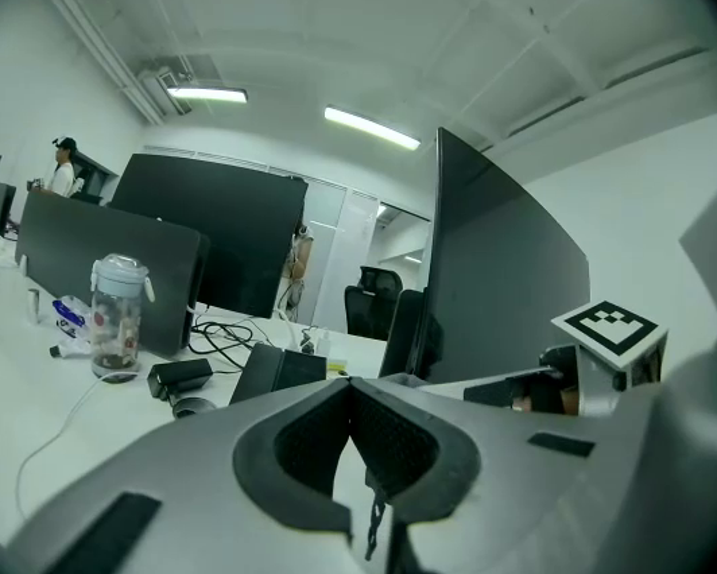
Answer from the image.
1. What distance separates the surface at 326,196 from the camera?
It's roughly 261.3 centimetres from the lens.
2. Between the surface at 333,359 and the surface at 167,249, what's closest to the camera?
The surface at 167,249 is nearer the lens.
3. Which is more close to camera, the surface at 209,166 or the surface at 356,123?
That's the surface at 209,166.
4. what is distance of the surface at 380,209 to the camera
It's about 314.8 centimetres away.
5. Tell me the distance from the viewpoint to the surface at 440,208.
It's roughly 20.9 centimetres from the lens.
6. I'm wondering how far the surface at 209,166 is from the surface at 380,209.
It's about 298.8 centimetres.
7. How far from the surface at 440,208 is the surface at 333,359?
About 49.0 centimetres.
